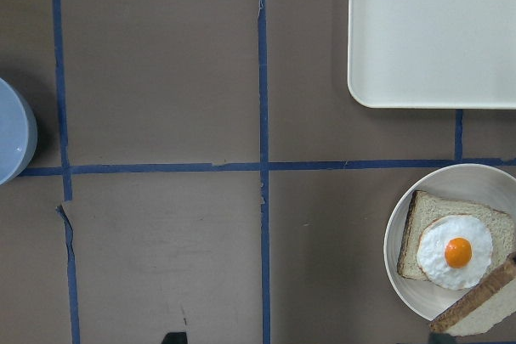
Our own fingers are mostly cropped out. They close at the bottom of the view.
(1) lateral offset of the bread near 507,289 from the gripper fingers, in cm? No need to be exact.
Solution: 20 to the right
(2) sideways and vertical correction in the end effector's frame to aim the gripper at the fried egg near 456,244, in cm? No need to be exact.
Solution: 20 to the right and 3 down
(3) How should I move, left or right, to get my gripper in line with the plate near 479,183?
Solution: right
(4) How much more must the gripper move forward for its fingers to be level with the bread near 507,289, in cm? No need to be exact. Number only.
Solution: 20
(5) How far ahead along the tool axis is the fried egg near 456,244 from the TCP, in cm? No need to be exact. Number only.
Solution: 30
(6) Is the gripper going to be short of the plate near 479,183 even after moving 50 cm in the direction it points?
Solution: No.
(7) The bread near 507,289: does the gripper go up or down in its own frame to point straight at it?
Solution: down
